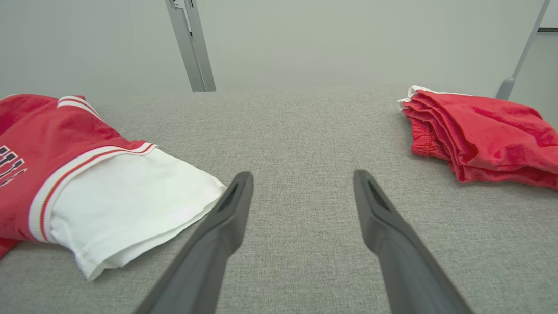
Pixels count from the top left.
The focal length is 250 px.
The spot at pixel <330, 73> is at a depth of 77 centimeters.
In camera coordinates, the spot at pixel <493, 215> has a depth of 20 centimeters.
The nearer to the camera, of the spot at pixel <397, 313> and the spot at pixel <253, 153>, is the spot at pixel <397, 313>.
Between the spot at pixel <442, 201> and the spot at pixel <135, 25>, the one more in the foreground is the spot at pixel <442, 201>.
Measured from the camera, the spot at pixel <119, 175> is 22 centimeters away.
